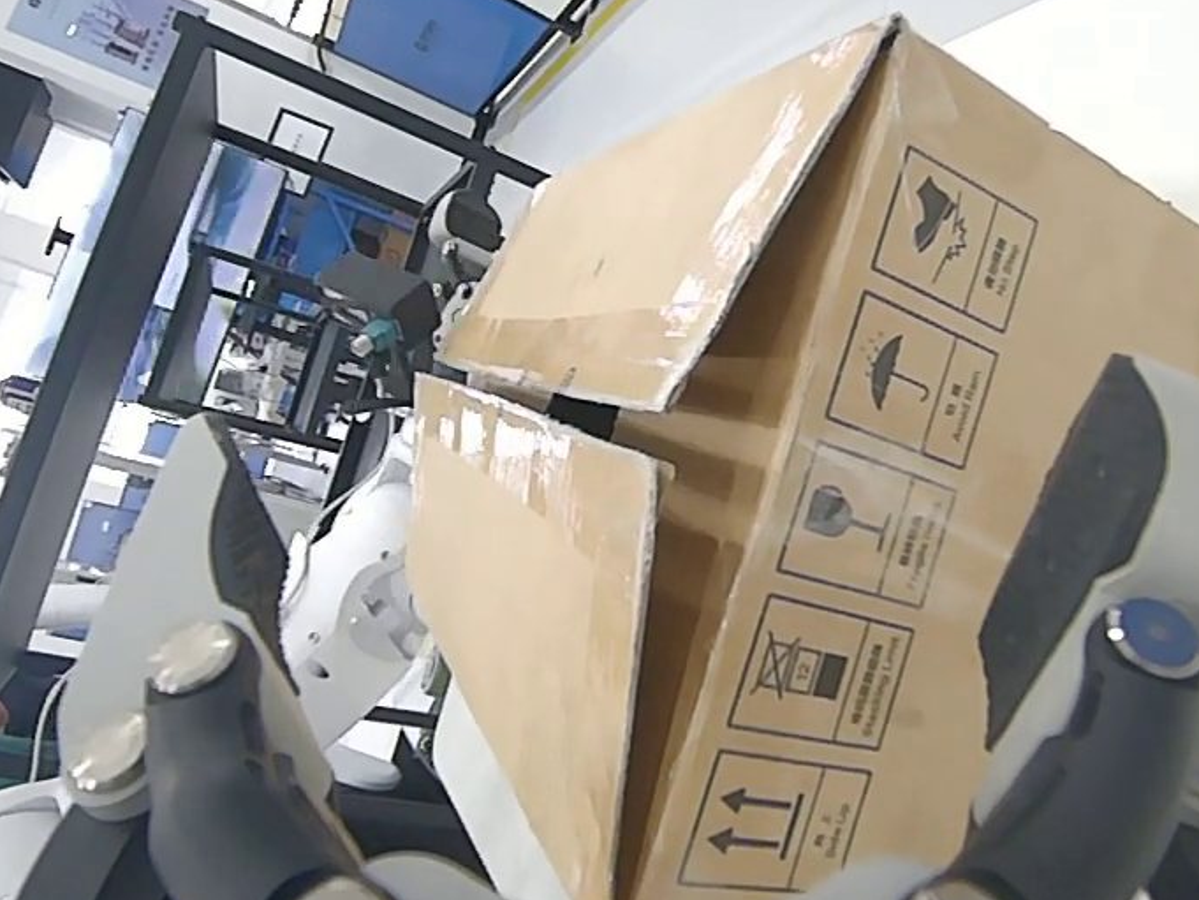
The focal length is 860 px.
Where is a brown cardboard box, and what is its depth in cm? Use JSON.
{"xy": [851, 293], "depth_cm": 21.0}
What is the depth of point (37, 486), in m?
0.775
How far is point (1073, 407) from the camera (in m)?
0.248
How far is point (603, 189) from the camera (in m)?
0.364
